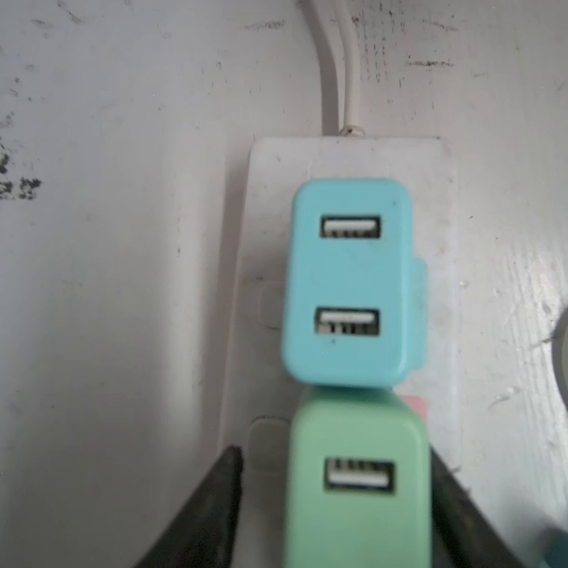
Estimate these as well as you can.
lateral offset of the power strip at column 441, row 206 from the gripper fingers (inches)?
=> 1.6 to the right
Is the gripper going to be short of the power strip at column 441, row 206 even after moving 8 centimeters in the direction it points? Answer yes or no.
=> No.
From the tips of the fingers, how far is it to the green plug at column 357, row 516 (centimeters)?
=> 4.2
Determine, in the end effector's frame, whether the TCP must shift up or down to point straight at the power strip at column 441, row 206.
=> up
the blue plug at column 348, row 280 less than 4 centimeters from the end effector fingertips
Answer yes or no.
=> No.
